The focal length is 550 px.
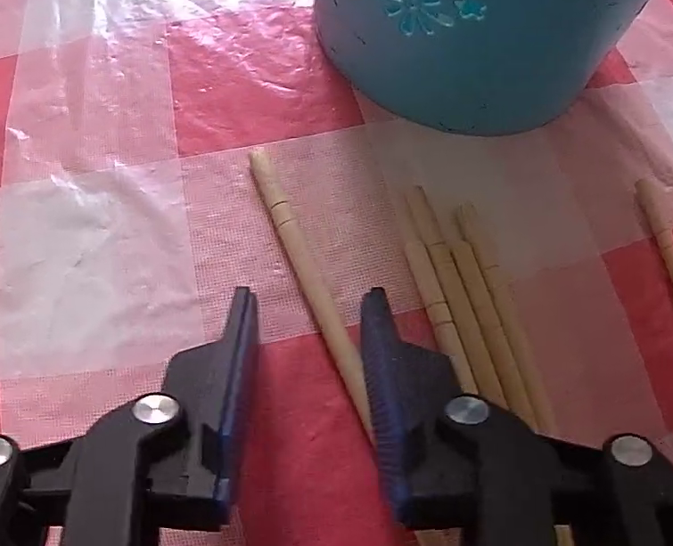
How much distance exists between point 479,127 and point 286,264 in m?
0.069

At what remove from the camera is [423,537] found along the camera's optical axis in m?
0.116

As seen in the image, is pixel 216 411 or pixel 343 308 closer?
pixel 216 411

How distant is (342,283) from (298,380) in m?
0.027

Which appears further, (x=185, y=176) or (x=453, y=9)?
(x=185, y=176)

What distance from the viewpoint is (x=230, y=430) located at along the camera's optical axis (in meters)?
0.081

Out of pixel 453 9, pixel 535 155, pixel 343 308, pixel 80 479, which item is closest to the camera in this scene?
pixel 80 479

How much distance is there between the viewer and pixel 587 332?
13.8cm

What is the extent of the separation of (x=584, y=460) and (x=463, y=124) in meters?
0.106

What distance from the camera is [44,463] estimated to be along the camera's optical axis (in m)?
0.071

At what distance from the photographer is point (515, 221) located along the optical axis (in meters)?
0.149

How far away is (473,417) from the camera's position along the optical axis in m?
0.083

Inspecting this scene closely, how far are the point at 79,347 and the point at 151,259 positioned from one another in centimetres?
3.0

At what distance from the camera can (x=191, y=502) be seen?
0.071 metres

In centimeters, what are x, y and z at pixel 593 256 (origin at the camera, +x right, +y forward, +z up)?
(7.4, 14.7, 0.2)

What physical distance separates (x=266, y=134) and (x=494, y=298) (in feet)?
0.257

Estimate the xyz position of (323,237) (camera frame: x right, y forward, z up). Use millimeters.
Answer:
(-3, 143, 9)

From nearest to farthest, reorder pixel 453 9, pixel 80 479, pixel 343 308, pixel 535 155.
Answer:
pixel 80 479 → pixel 453 9 → pixel 343 308 → pixel 535 155

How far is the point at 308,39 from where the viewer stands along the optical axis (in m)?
0.169

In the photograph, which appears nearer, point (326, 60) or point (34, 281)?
point (34, 281)

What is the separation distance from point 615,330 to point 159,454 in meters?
0.120

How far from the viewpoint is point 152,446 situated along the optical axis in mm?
77

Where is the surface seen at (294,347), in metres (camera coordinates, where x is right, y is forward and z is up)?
(-0.010, 0.132, -0.018)
